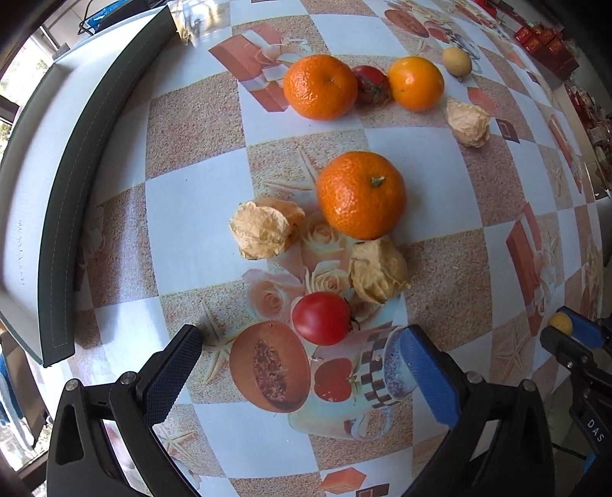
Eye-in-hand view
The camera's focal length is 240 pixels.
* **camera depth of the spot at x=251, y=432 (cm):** 10.7
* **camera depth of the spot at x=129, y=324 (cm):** 10.4
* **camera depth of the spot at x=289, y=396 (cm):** 10.8
